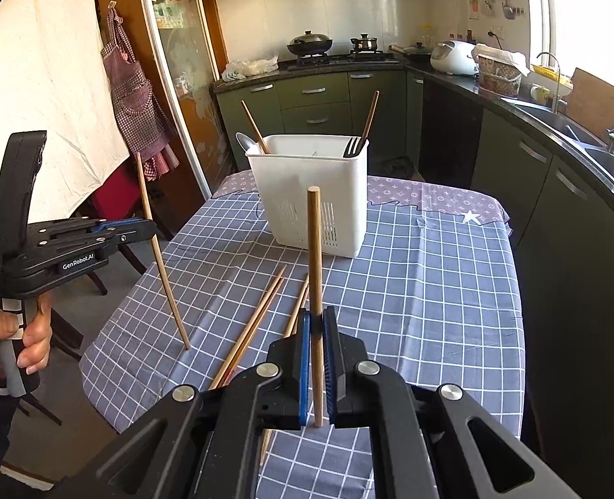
Query: From where this photo was taken, how far away is the spot at pixel column 212, row 456? Give it in centimetres.
Result: 4.5 centimetres
Query: What's the range from the camera to the spot at pixel column 500, row 126? Give it in centimetres.
Result: 69.8 centimetres
Query: Distance from camera: which is greater, the spot at pixel column 223, row 277 or the spot at pixel column 130, row 162?
Result: the spot at pixel column 130, row 162
Query: What distance is there between the spot at pixel column 272, row 101 and the spot at pixel column 502, row 149? Give it in centimetres.
Result: 140.8 centimetres
Query: How far away from the viewer does the spot at pixel column 272, row 101 sit? Give it in centimetres.
Result: 157.5 centimetres
Query: What's the distance to the spot at pixel column 502, row 149 from the camera position? Give it in centimetres.
Result: 73.0 centimetres
Query: Can you tell how far the spot at pixel column 449, row 281 is from the camera? Give it in centimetres.
Result: 32.2 centimetres
Query: Distance of the spot at pixel column 500, row 126 relative to the spot at pixel column 212, row 456? Give it in centimetres.
Result: 108.6 centimetres
